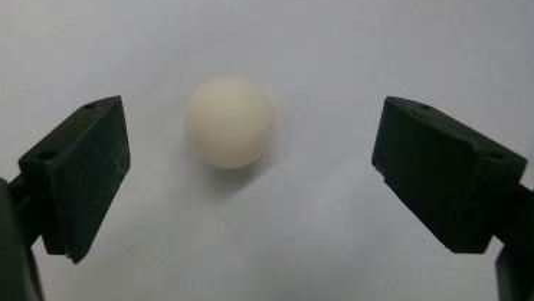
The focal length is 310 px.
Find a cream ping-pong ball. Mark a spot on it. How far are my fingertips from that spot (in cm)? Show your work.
Where the fingertips would meet: at (245, 127), depth ≈ 10.8 cm
Cream ping-pong ball: at (231, 110), depth ≈ 12.2 cm
Ahead = object depth − fingertip depth = 12.2 − 10.8 = 1.4 cm
Right of the fingertips ≈ -0.5 cm
Down from the fingertips ≈ -0.8 cm
Straight-line distance = √(ahead² + right² + down²) = √(1.4² + (-0.5)² + (-0.8)²) = 1.7 cm
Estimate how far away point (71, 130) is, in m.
0.078
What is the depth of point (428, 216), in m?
0.081
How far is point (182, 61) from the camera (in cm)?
17.6
